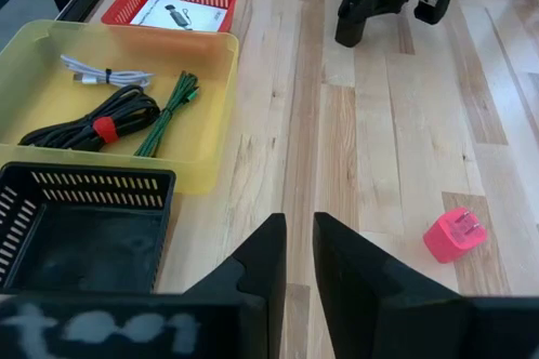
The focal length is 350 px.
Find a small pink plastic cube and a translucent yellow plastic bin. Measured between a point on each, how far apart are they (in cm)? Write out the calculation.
Small pink plastic cube: at (457, 233), depth ≈ 29.8 cm
Translucent yellow plastic bin: at (24, 97), depth ≈ 40.1 cm
Gap in the image plane ≈ 46.4 cm
Depth gap = 40.1 - 29.8 = 10.3 cm
Straight-line distance = √(gap in the image plane² + depth gap²) = √(46.4² + 10.3²) = 47.5 cm
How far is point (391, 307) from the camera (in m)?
0.06
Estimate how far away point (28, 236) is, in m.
0.32
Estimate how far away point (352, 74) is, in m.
0.47
